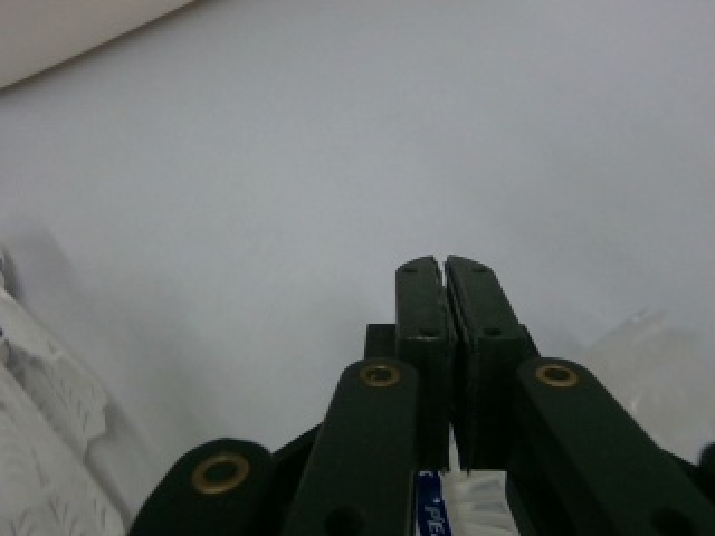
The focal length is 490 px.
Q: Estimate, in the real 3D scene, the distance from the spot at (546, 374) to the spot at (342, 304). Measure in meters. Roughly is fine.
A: Roughly 0.09 m in a straight line.
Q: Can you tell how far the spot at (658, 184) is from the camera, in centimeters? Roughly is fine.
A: It's roughly 17 cm from the lens.
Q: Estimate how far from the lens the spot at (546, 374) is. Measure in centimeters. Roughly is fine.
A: It's about 7 cm away.
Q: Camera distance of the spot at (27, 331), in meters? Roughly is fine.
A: It's roughly 0.14 m from the lens.
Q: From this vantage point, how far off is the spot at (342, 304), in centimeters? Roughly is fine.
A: 15 cm from the camera.
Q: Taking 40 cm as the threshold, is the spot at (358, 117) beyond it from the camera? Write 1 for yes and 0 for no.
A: 0
